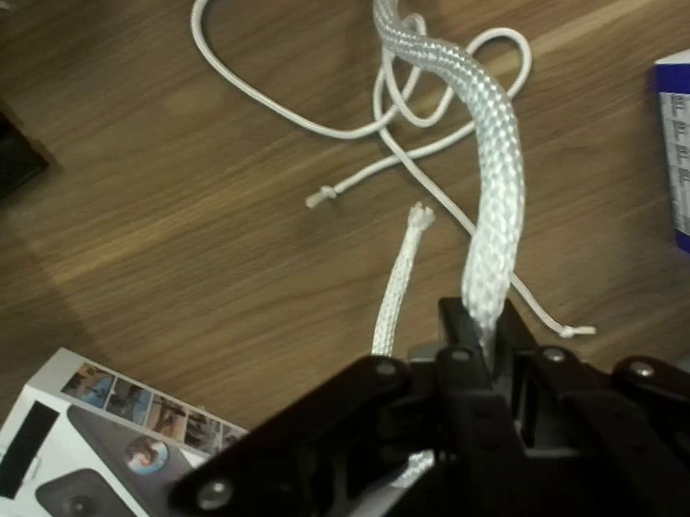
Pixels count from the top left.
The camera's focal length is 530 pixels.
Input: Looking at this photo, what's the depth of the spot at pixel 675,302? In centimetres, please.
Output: 48.2 centimetres.
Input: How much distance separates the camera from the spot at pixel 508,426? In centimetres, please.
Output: 9.2 centimetres.
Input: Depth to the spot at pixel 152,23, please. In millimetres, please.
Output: 386 millimetres.
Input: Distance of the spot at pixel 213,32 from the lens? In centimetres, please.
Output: 39.0 centimetres.
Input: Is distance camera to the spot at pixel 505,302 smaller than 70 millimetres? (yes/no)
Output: No.
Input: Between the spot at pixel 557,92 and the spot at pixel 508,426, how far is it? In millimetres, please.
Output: 387 millimetres.
